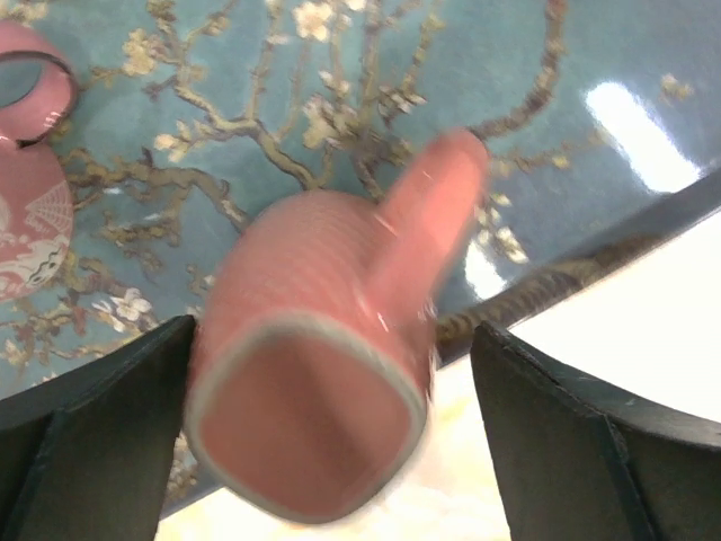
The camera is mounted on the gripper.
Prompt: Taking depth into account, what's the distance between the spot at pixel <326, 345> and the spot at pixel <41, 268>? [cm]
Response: 16.4 centimetres.

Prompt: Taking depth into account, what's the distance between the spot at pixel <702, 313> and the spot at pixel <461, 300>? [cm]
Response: 9.6 centimetres.

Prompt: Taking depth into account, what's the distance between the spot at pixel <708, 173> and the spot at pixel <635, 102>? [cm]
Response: 3.8 centimetres.

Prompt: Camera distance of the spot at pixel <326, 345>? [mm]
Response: 106 millimetres.

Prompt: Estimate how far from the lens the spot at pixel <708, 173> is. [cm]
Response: 18.9 centimetres.

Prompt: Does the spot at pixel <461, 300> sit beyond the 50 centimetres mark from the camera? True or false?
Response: False.

